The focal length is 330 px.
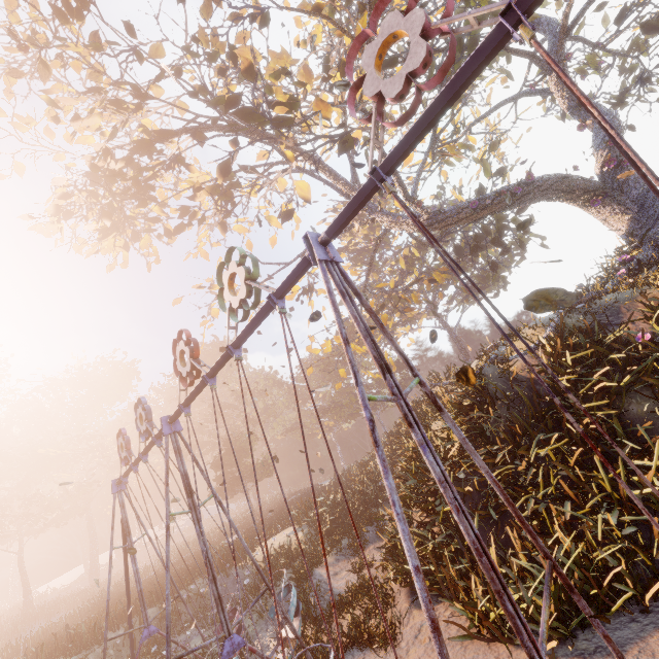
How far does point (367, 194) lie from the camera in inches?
132

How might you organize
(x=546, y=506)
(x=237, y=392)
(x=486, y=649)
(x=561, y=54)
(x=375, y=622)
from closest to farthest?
(x=486, y=649)
(x=546, y=506)
(x=375, y=622)
(x=561, y=54)
(x=237, y=392)

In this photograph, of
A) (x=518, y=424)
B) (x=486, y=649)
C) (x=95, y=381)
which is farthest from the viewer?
(x=95, y=381)

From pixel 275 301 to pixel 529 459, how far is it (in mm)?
6607

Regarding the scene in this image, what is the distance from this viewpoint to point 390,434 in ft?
86.0

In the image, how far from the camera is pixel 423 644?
6551 mm

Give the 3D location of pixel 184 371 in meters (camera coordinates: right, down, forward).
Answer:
(-2.94, 0.85, 6.70)

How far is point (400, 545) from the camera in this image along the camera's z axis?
33.7 ft

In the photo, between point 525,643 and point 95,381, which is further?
point 95,381

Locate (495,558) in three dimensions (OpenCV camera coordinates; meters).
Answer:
(3.32, 4.57, 6.57)

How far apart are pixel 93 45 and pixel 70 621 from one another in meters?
41.1

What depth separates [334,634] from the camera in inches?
314

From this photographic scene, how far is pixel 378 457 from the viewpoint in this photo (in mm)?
2686

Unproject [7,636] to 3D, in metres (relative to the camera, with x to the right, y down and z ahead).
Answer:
(-32.01, 30.58, 32.78)

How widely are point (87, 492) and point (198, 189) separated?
59275mm

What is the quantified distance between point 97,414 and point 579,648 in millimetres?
71547

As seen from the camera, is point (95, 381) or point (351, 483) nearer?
point (351, 483)

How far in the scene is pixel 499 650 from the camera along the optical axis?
17.9 ft

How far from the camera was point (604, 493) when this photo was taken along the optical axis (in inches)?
241

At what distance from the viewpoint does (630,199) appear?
13.3 m

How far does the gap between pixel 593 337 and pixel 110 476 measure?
75954 mm

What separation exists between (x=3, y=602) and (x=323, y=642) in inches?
4744

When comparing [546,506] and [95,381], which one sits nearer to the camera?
[546,506]
